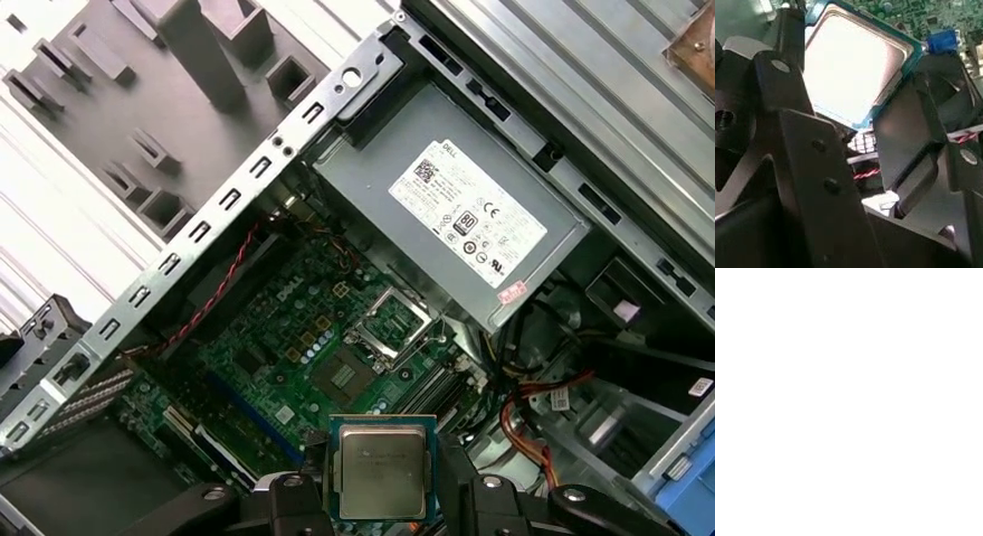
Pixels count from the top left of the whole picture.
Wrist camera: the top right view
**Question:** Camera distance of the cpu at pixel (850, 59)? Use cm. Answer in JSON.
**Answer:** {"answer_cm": 15.3}

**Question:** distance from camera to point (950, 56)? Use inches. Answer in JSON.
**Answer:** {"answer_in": 12.9}

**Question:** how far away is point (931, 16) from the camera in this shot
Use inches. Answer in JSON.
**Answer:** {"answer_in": 14.8}

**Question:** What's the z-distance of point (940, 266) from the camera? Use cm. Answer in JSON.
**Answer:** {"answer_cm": 9.0}

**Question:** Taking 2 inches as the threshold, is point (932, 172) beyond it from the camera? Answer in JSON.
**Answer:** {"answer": true}

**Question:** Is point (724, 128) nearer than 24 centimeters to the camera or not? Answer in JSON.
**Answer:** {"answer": true}

